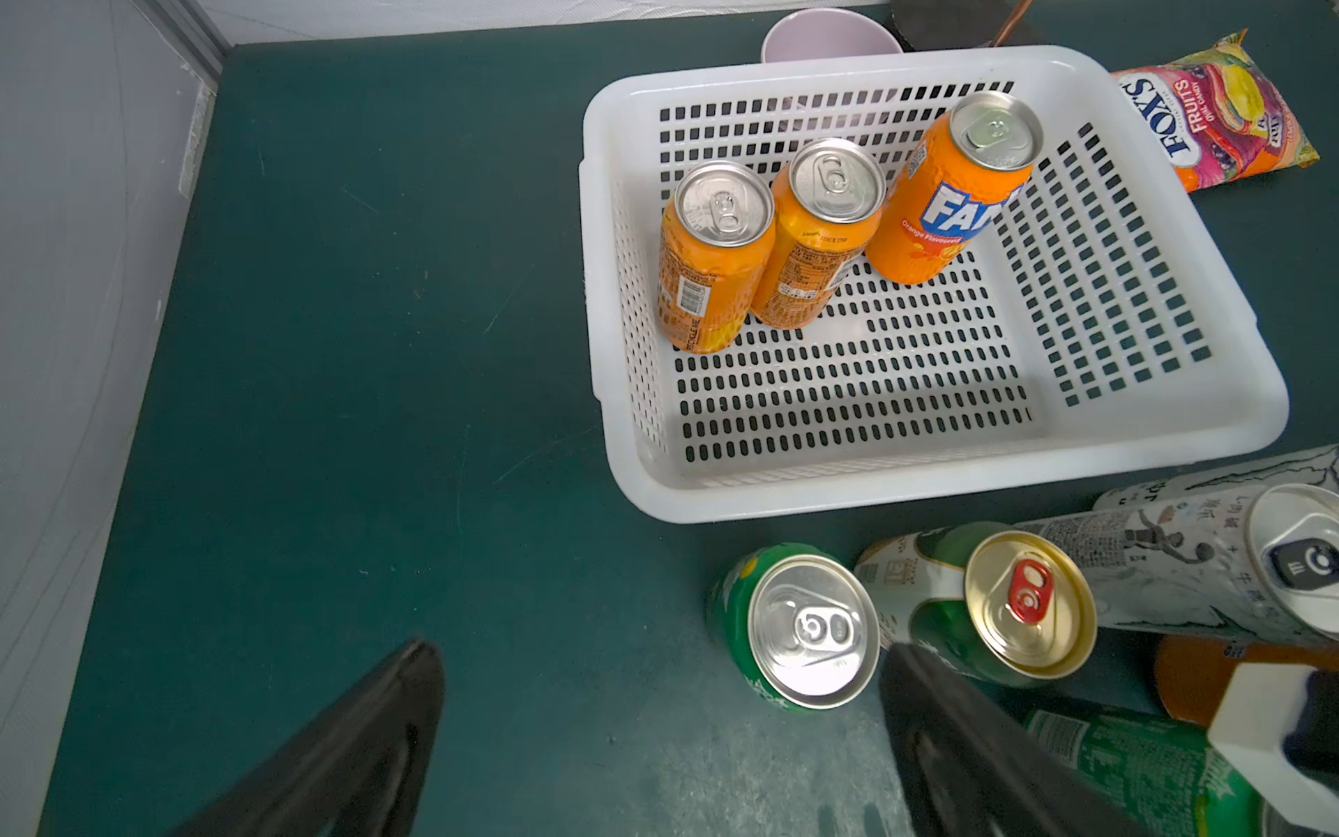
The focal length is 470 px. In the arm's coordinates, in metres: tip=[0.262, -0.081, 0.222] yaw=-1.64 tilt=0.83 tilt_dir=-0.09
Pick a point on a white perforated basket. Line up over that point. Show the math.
White perforated basket: pixel (1076, 356)
Spot straight below the gripper: (656, 618)
Gap right in the picture: about 0.286 m
Gap up in the picture: about 0.153 m
Picture right, in the arm's axes = (cos(yaw), sin(yaw)) = (cos(-1.64), sin(-1.64)) = (-0.069, -0.998)
Picture up, in the arm's axes = (-sin(yaw), cos(yaw)) = (0.998, -0.069)
Move = gap right * picture right + gap up * picture up = 0.286 * (-0.069, -0.998) + 0.153 * (0.998, -0.069) = (0.133, -0.296) m
Target = tip + move = (0.262, -0.081) + (0.133, -0.296) = (0.395, -0.377) m
Distance to move = sqrt(0.133^2 + (-0.296)^2) = 0.325 m
Lined up already (within 0.02 m)? 0.325 >= 0.02, so no
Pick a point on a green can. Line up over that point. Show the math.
Green can: pixel (792, 617)
Spot straight below the gripper: (656, 618)
Gap right in the picture: about 0.056 m
Gap up in the picture: about 0.004 m
Picture right, in the arm's axes = (cos(yaw), sin(yaw)) = (cos(-1.64), sin(-1.64)) = (-0.069, -0.998)
Picture up, in the arm's axes = (-sin(yaw), cos(yaw)) = (0.998, -0.069)
Move = gap right * picture right + gap up * picture up = 0.056 * (-0.069, -0.998) + 0.004 * (0.998, -0.069) = (0.000, -0.056) m
Target = tip + move = (0.262, -0.081) + (0.000, -0.056) = (0.262, -0.137) m
Distance to move = sqrt(0.000^2 + (-0.056)^2) = 0.056 m
Lined up already (within 0.02 m)? 0.056 >= 0.02, so no
